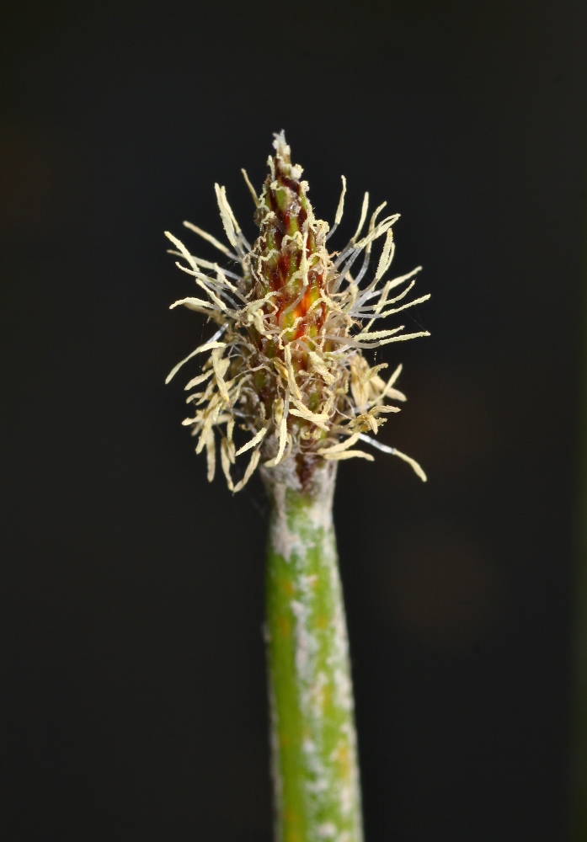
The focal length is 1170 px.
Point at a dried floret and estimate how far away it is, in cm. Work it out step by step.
Location: (292, 332)
Opposite edges: (282, 132), (300, 473)
Size in pixels = √((300 - 282)² + (473 - 132)²) = 341 px
True size ≈ 1.2 cm
Distance from the camera = focal length · true size / size in pixels = 1170 · 1.2 / 341 = 4.1 cm
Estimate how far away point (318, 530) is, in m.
0.043
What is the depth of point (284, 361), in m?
0.040
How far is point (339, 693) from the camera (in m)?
0.044
